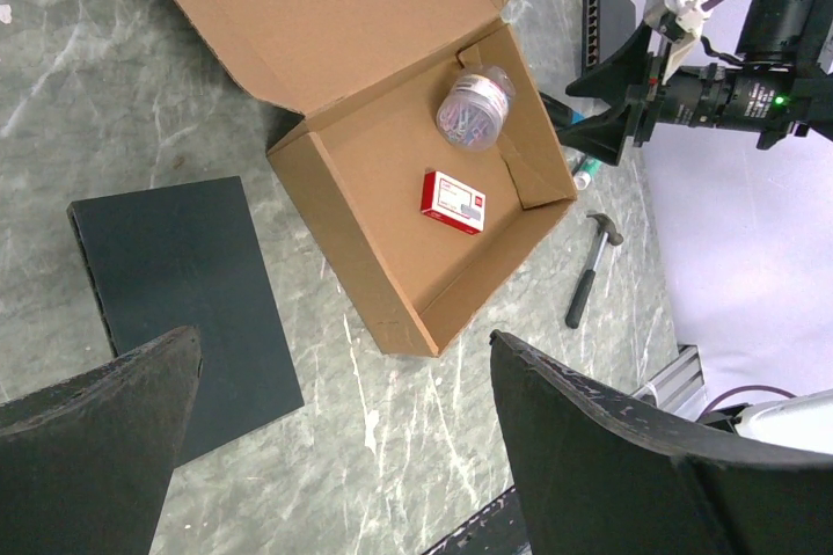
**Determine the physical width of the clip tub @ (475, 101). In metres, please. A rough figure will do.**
0.06 metres

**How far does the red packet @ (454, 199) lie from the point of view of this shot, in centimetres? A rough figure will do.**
46 centimetres

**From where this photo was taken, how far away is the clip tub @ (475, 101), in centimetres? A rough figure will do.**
43 centimetres

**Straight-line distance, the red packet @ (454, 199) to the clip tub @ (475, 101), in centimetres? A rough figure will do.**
9 centimetres

